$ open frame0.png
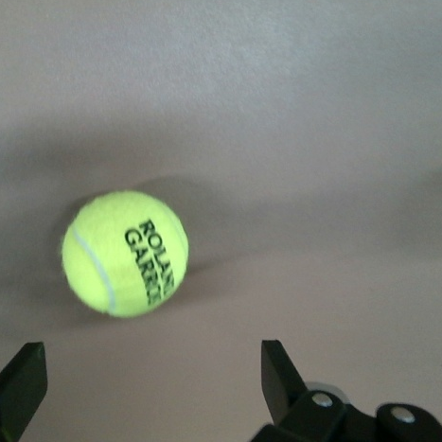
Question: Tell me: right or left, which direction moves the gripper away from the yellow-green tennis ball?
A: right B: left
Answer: A

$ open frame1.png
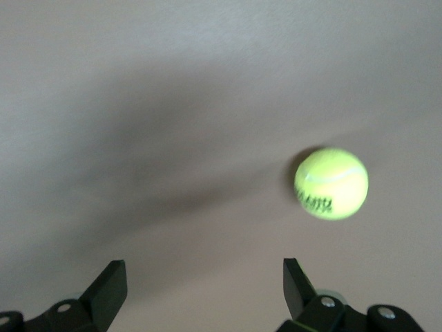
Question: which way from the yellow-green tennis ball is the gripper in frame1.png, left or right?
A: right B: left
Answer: B

